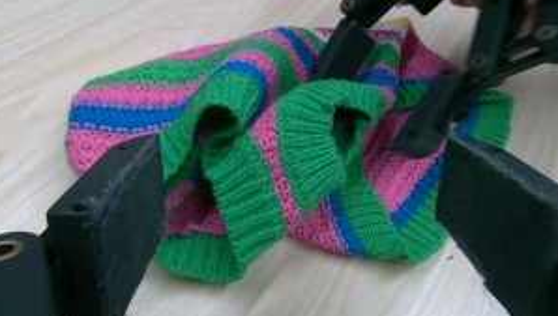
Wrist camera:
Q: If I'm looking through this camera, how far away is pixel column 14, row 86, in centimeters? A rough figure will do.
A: 21 cm, roughly.
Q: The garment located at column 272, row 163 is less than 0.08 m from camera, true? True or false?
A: false
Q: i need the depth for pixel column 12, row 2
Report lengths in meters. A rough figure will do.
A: Its depth is about 0.25 m.
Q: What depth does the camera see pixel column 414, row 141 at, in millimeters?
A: Roughly 165 mm.
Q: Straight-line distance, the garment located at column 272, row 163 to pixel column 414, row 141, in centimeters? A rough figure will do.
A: Best guess: 6 cm.
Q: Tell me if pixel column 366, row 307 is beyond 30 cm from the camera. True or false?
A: false
